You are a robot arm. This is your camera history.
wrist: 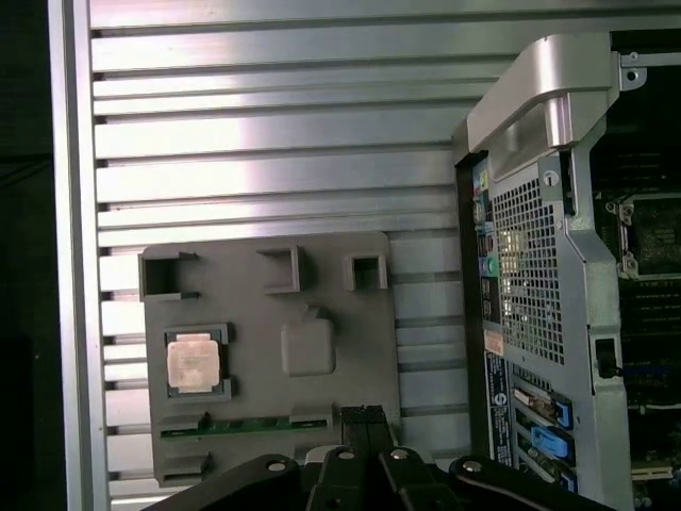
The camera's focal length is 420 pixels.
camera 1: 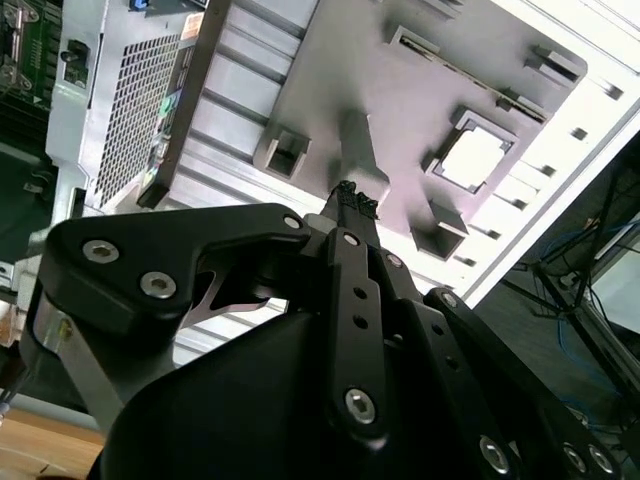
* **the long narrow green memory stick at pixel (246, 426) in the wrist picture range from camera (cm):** 35.3
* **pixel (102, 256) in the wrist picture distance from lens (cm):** 38.0
